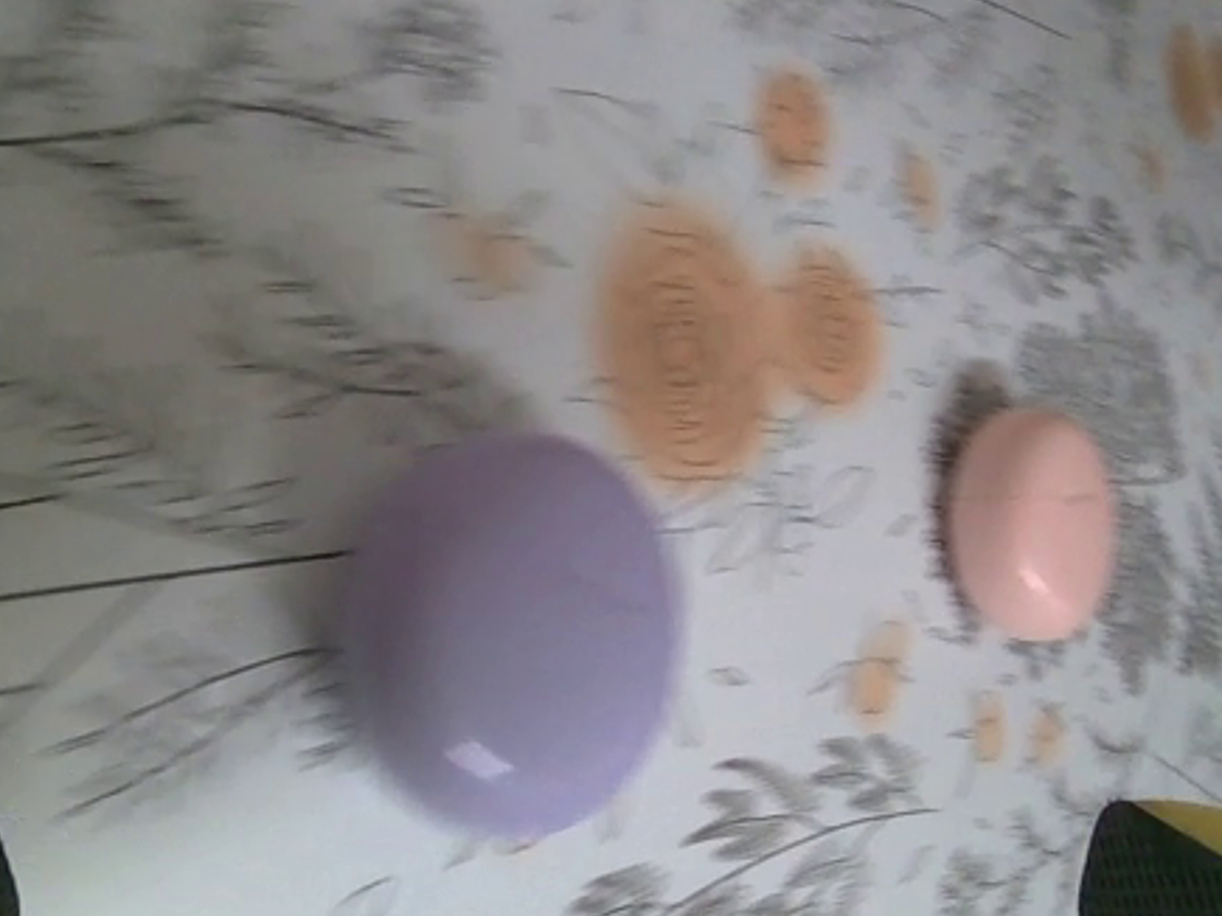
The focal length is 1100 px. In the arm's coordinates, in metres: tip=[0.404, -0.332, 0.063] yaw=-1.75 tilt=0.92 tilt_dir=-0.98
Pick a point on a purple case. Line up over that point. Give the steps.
Purple case: at (509, 633)
Where the gripper would land: (283, 800)
Error right in the picture ≈ 0.015 m
Error up in the picture ≈ 0.019 m
Picture right, in the arm's axes = (cos(yaw), sin(yaw)) = (cos(-1.75), sin(-1.75)) = (-0.178, -0.984)
Picture up, in the arm's axes = (-sin(yaw), cos(yaw)) = (0.984, -0.178)
Move = error right · picture right + error up · picture up = 0.015 · (-0.178, -0.984) + 0.019 · (0.984, -0.178) = (0.016, -0.018) m
New position = tip + move = (0.404, -0.332) + (0.016, -0.018) = (0.420, -0.350) m
Distance to move = √(0.016² + (-0.018)²) = 0.024 m
Lined up to begin with (within 0.02 m)? 0.024 ≥ 0.02, so no
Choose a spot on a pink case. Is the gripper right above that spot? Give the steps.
Pink case: at (1029, 521)
Where the gripper would land: (283, 800)
Error right in the picture ≈ 0.155 m
Error up in the picture ≈ 0.038 m
Picture right, in the arm's axes = (cos(yaw), sin(yaw)) = (cos(-1.75), sin(-1.75)) = (-0.178, -0.984)
Picture up, in the arm's axes = (-sin(yaw), cos(yaw)) = (0.984, -0.178)
Move = error right · picture right + error up · picture up = 0.155 · (-0.178, -0.984) + 0.038 · (0.984, -0.178) = (0.010, -0.159) m
New position = tip + move = (0.404, -0.332) + (0.010, -0.159) = (0.414, -0.491) m
Distance to move = √(0.010² + (-0.159)²) = 0.159 m
Lined up (within 0.02 m)? 0.159 ≥ 0.02, so no
